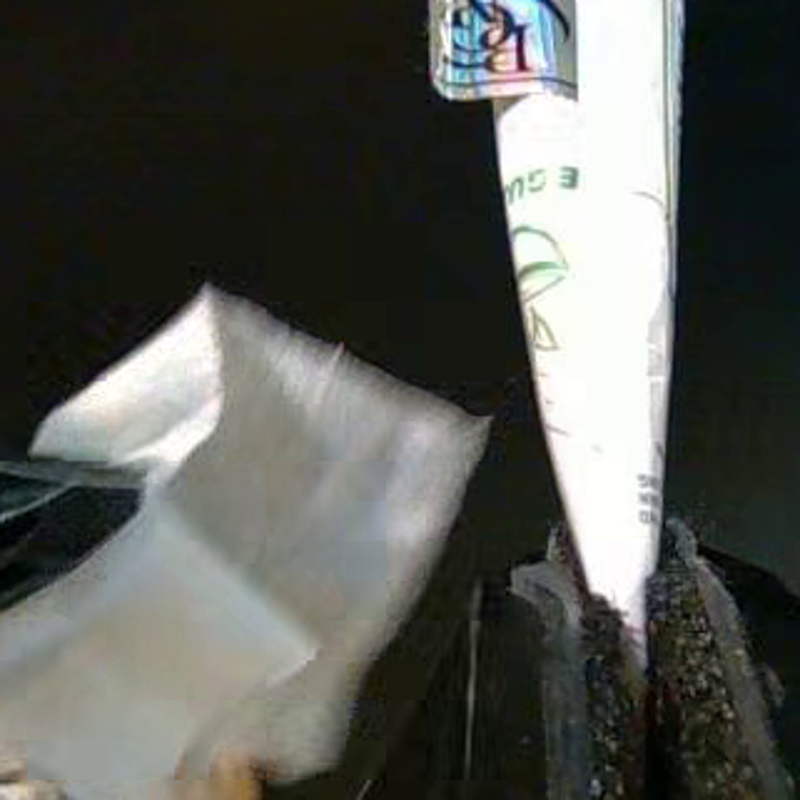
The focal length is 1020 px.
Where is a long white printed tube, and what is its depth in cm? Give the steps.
Location: (591, 163)
Opposite edges: (516, 271), (671, 276)
Span in the image = sqrt((671 - 516)^2 + (276 - 271)^2) = 155 px
Real span: about 1.4 cm
Distance from the camera = focal length * real span / span in the image = 1020 * 1.4 / 155 = 9.2 cm
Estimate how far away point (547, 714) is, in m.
0.07
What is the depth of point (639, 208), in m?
0.09
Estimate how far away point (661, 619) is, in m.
0.08
